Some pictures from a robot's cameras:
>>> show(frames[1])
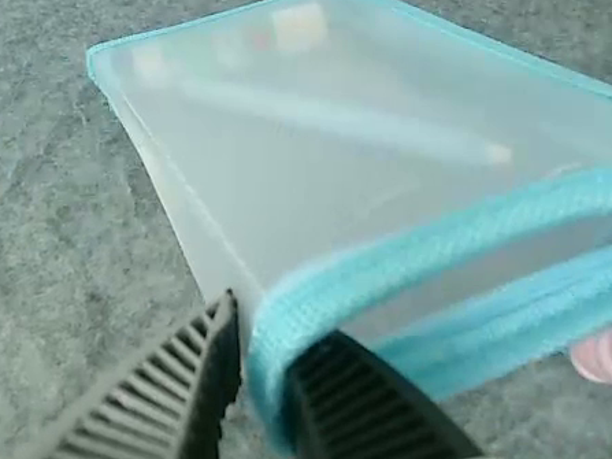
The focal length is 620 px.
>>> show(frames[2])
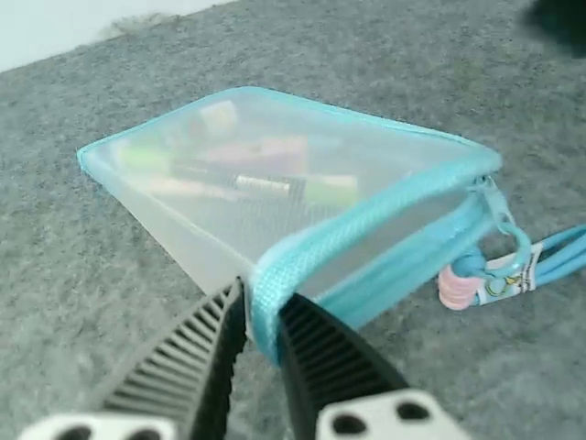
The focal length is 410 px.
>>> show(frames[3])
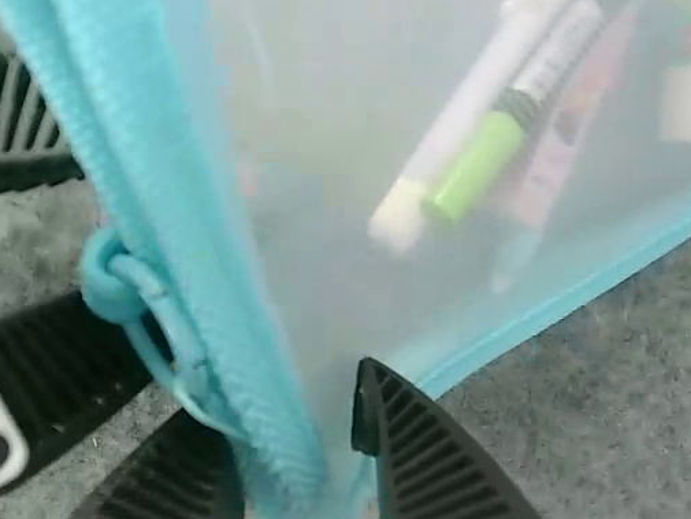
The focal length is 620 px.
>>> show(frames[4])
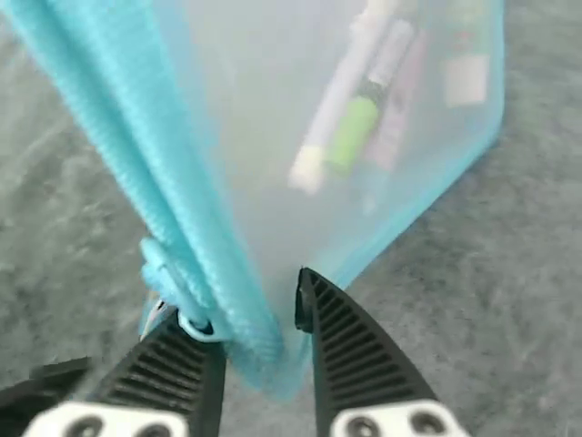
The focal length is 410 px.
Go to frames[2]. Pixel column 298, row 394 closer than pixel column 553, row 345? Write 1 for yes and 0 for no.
1
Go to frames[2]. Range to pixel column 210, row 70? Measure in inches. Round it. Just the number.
12
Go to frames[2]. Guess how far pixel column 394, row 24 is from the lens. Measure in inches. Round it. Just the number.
13
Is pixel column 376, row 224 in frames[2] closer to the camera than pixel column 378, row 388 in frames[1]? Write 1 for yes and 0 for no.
0
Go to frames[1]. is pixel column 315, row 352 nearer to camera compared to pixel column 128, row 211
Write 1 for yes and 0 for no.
1
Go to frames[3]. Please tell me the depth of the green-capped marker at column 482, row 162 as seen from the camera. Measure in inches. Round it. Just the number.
7
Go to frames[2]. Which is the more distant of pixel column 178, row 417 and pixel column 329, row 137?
pixel column 329, row 137
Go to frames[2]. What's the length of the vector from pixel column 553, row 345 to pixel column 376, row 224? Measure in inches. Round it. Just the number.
5
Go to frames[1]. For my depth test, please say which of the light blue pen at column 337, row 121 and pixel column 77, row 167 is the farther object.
pixel column 77, row 167
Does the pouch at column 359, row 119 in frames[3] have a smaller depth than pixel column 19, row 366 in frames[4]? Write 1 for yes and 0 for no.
1
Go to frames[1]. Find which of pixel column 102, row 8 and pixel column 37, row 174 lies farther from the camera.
pixel column 102, row 8
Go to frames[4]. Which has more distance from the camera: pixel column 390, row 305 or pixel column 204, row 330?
pixel column 390, row 305
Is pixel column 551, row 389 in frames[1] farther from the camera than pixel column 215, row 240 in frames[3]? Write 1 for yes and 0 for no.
1
